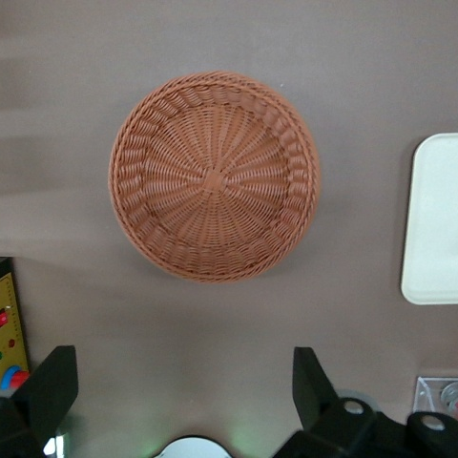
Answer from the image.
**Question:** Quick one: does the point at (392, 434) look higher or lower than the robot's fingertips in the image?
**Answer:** lower

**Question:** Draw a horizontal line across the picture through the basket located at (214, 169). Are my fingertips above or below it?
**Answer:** below

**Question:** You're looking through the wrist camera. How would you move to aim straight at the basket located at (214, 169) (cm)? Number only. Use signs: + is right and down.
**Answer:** (1.3, -8.2)

